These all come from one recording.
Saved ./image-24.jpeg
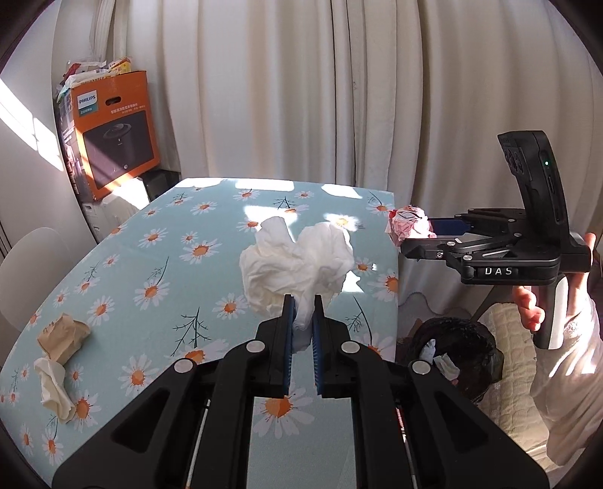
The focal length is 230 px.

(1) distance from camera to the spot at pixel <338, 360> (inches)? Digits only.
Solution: 3.0
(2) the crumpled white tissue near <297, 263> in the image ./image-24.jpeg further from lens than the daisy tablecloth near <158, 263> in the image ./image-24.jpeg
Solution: no
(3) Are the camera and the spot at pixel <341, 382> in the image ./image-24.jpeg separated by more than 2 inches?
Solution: yes
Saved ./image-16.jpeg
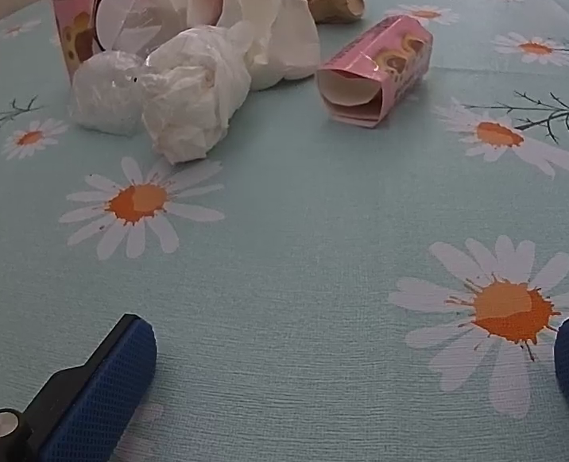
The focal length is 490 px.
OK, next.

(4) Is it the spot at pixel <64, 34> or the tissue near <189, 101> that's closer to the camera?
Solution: tissue near <189, 101>
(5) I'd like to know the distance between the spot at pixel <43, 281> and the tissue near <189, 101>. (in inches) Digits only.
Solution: 3.3
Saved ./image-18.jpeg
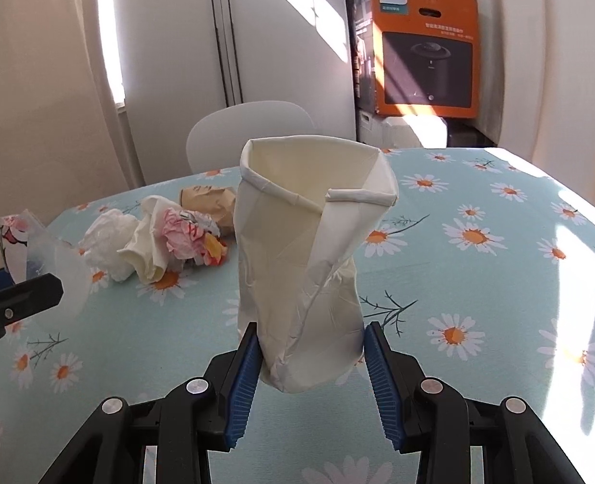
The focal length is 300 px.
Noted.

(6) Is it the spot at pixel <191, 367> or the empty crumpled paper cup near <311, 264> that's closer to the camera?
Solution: empty crumpled paper cup near <311, 264>
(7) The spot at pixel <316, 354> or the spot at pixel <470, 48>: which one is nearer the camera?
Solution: spot at pixel <316, 354>
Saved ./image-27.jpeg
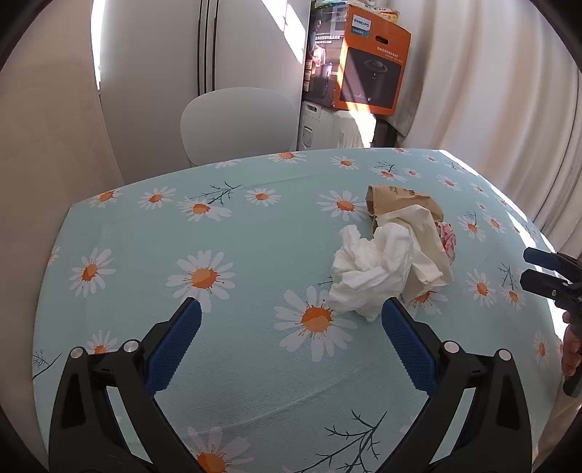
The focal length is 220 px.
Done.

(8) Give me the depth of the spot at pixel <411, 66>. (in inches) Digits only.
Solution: 31.7
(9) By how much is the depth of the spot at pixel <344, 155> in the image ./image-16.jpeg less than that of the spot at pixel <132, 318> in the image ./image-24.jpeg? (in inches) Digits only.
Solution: 1.8
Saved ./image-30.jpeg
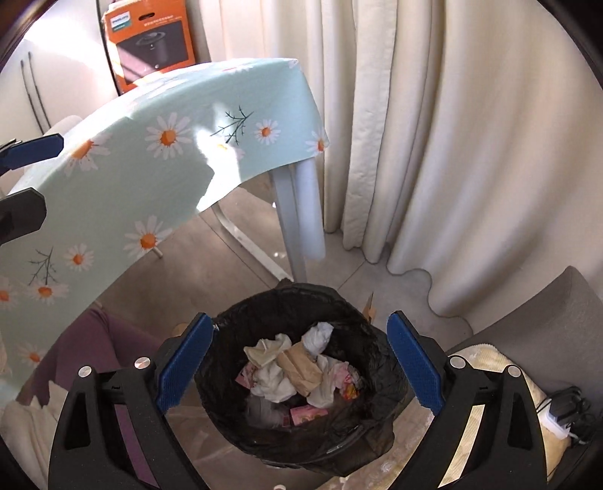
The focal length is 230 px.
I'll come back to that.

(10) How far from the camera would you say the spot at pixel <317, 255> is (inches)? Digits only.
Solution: 20.7
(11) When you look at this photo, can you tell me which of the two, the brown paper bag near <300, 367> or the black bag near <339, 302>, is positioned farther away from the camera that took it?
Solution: brown paper bag
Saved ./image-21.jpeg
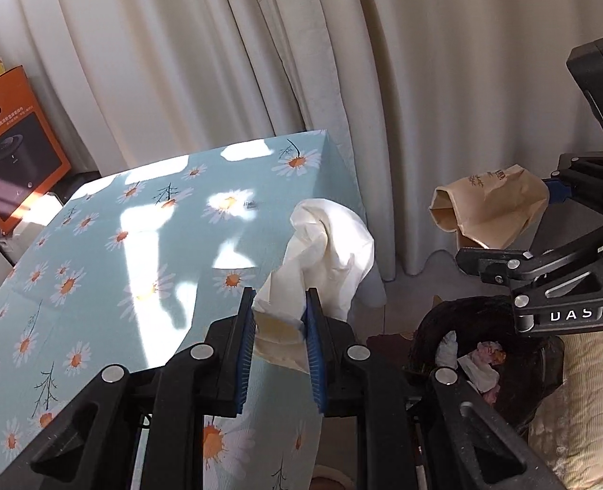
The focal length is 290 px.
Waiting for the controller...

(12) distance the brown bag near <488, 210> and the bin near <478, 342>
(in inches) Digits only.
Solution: 17.7
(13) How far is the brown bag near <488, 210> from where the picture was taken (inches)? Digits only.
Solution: 6.1
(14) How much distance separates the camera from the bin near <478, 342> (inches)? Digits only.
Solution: 18.7
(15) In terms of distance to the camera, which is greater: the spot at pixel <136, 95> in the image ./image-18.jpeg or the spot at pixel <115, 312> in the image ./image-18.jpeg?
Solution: spot at pixel <136, 95> in the image ./image-18.jpeg
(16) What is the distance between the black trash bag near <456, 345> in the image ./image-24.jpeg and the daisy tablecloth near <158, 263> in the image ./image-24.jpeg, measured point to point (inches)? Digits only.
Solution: 29.5
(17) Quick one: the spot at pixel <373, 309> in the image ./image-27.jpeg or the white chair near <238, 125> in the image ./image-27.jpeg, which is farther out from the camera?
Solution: white chair near <238, 125> in the image ./image-27.jpeg
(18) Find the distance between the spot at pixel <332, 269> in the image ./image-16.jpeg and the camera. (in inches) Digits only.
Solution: 5.6
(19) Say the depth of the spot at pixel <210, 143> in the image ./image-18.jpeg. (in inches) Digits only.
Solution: 33.2
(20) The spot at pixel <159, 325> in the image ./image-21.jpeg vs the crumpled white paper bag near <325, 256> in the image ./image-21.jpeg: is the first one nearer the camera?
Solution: no
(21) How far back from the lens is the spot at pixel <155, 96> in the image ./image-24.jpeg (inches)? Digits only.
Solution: 32.5
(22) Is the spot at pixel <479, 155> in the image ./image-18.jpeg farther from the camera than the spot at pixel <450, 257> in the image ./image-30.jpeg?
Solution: no
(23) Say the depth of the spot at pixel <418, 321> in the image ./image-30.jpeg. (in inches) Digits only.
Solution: 28.4
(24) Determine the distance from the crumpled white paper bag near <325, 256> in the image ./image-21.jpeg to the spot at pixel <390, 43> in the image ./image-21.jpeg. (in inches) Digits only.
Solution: 23.8
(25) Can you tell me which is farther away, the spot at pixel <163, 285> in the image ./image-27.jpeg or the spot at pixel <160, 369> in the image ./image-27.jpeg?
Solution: spot at pixel <163, 285> in the image ./image-27.jpeg
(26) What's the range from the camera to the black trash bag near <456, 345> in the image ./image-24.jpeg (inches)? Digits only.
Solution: 20.0
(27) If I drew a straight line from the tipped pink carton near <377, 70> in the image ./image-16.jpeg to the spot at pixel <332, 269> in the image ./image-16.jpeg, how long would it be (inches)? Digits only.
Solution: 3.8
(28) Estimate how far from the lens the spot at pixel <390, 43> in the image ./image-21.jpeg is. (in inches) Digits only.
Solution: 20.0
